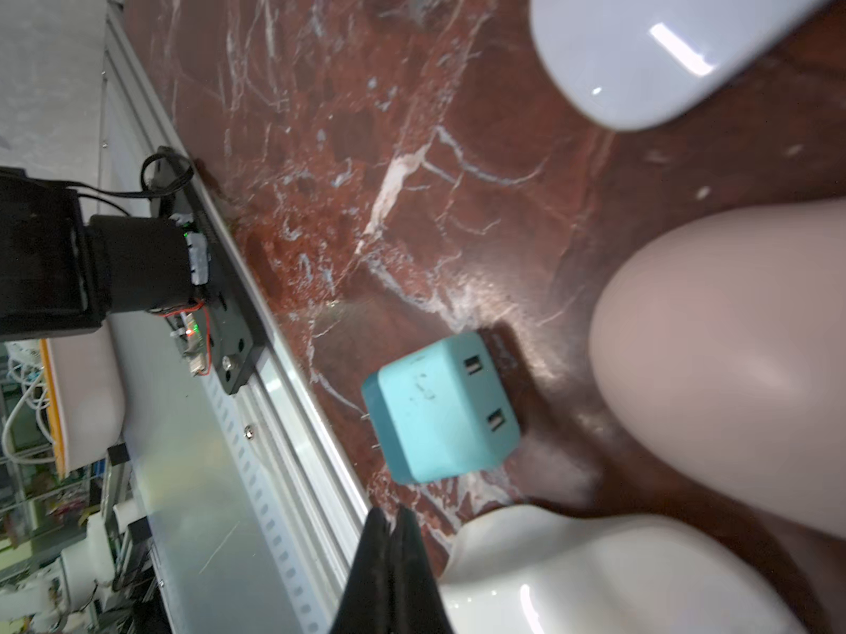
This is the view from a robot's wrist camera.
**Give me the width of the teal charger at pixel column 443, row 419, please.**
4.9cm

**What distance separates the teal charger at pixel column 443, row 419 from the camera?**
11.5cm

